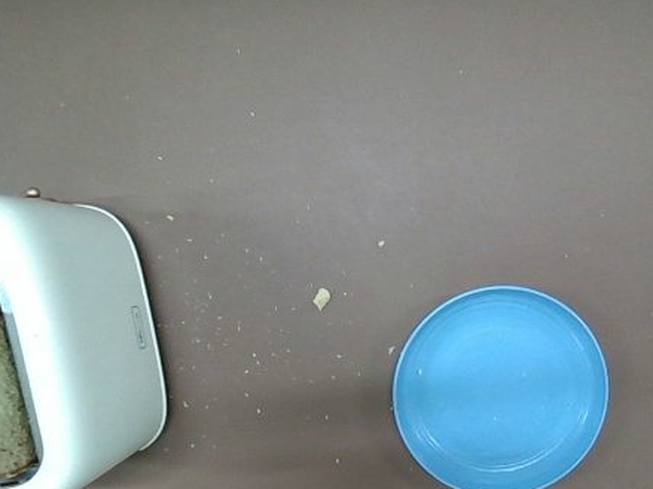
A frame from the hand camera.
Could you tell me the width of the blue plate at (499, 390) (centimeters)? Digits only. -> 20.0
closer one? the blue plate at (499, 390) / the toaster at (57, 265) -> toaster
